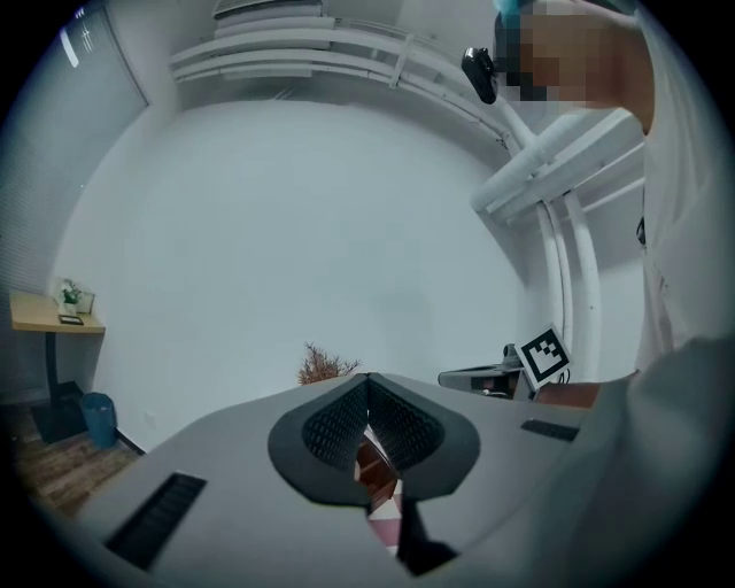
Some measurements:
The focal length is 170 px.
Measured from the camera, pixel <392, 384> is 93 millimetres away.
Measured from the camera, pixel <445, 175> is 968 millimetres away.
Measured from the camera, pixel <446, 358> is 742 millimetres away.
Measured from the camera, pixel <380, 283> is 730 millimetres away.
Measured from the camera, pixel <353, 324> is 675 millimetres away.
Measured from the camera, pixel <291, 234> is 681 millimetres away.
